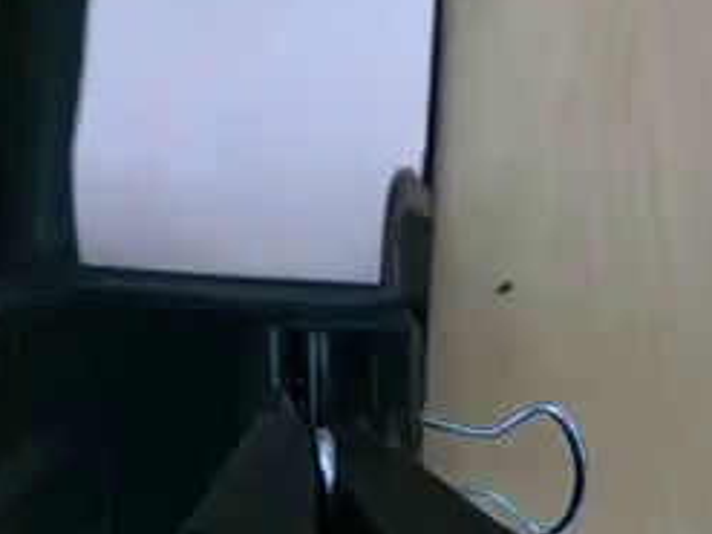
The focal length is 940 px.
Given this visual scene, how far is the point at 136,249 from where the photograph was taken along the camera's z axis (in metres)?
0.201

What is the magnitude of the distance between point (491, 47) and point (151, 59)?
0.237ft

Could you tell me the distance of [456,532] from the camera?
0.248 feet

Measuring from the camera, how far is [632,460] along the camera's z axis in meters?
0.183

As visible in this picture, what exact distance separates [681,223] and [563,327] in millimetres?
29

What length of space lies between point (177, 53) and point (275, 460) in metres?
0.132

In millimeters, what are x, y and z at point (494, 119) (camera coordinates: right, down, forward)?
(26, -29, 191)

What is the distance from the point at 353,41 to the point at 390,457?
120mm

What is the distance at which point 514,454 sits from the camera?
0.613 ft

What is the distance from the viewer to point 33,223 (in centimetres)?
20.6

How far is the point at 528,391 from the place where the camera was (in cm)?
18.7

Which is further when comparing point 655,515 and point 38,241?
point 38,241

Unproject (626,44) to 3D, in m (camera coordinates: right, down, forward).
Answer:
(0.051, -0.042, 0.187)

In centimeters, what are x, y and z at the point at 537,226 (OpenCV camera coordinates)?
(3.4, -0.8, 18.8)

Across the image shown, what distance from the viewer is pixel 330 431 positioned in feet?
0.331

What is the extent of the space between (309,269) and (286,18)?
53mm

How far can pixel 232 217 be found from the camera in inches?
7.77

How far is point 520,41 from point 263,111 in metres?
0.053

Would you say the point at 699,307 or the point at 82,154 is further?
the point at 82,154

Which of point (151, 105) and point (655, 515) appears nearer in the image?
point (655, 515)

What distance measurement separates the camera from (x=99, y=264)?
7.98 inches
